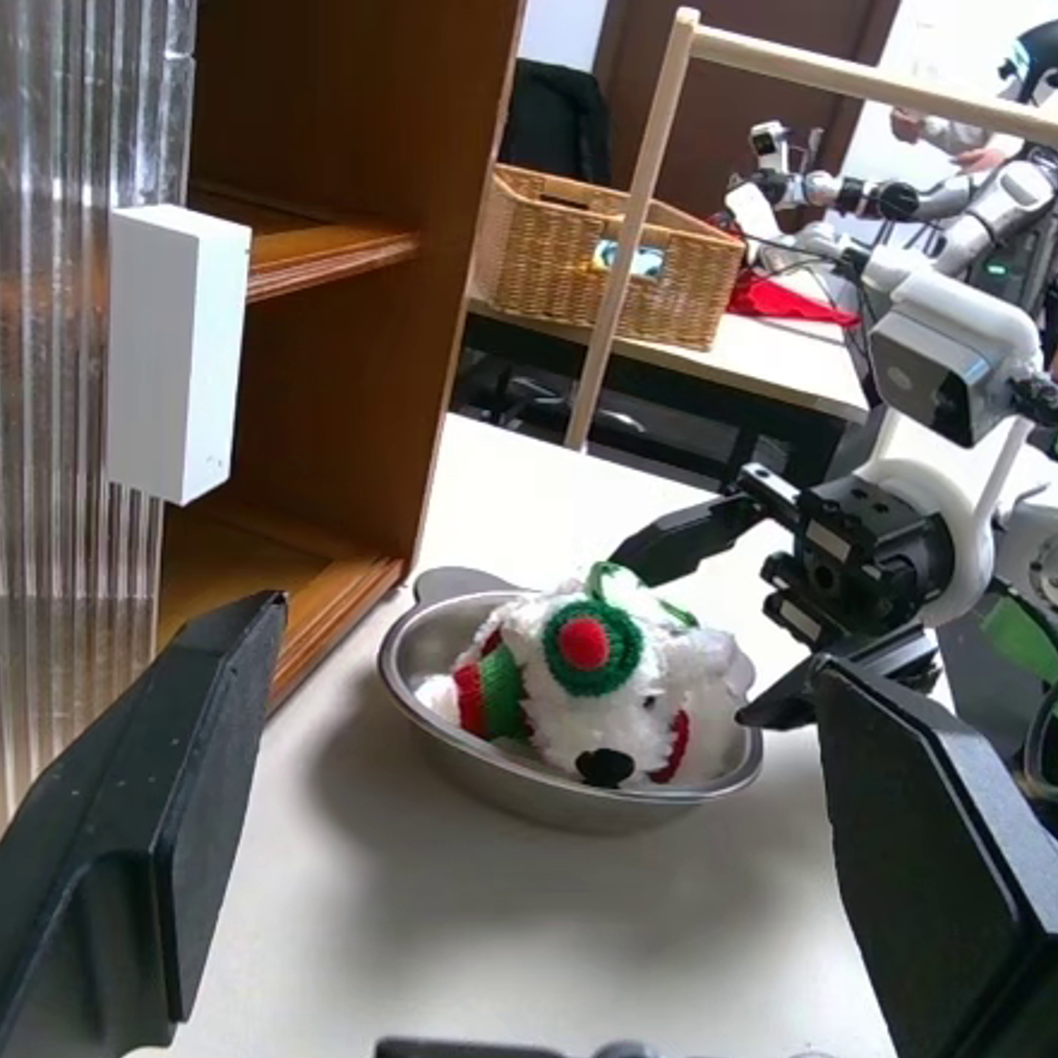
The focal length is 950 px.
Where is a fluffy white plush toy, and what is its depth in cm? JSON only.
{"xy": [624, 694], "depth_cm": 31.9}
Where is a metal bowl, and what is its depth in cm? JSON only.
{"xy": [459, 598], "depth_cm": 39.7}
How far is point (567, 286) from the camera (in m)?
1.173
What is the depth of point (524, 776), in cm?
31.9
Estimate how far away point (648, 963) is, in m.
0.300
